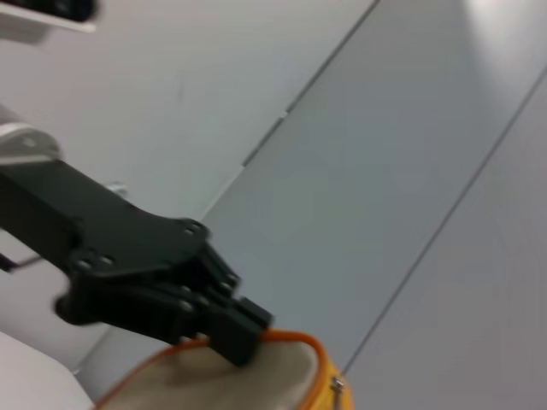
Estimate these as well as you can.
> Find the distance between the spot at pixel (91, 279) and the camera. Use centimetres.
19.0
> Tell me the distance from the camera to the spot at pixel (494, 347). Use centimetres.
51.5
> Estimate depth: the spot at pixel (445, 96). Use centimetres.
72.4
> Please tell me the depth of the spot at pixel (288, 298) as seen from the camera. Use centimetres.
67.4
> Along the viewing direction, how far away is the spot at pixel (326, 307)? Use centimetres.
63.6
> distance from the spot at pixel (445, 96) to the spot at pixel (288, 298)? Use centimetres.
35.3
